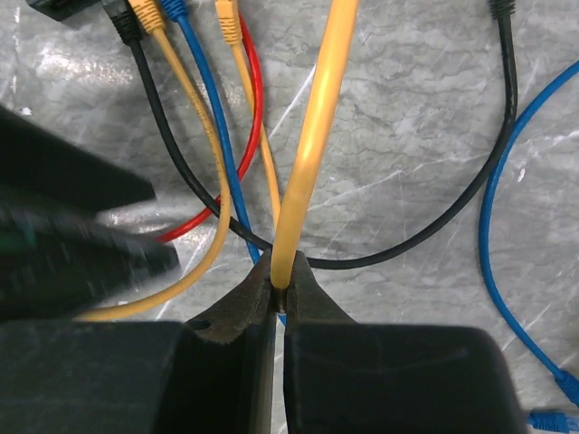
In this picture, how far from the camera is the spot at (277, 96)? about 227 millimetres
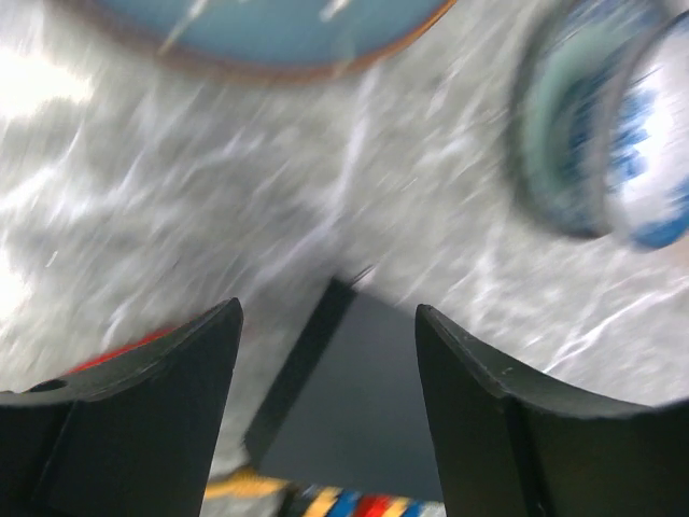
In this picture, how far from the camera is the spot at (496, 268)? about 264 millimetres
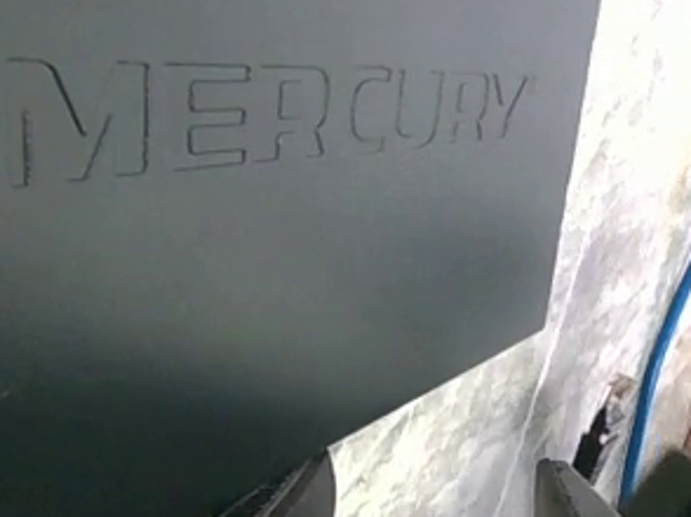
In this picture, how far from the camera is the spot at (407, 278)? about 152 millimetres
